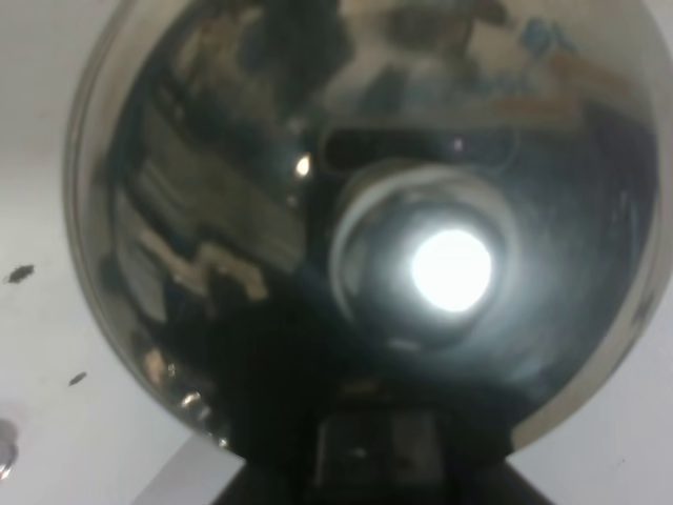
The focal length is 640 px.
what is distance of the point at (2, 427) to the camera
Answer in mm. 310
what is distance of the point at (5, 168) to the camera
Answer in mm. 226
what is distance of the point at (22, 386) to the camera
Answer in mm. 305
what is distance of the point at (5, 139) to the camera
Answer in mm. 216
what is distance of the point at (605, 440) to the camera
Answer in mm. 459
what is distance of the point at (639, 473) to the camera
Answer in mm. 455
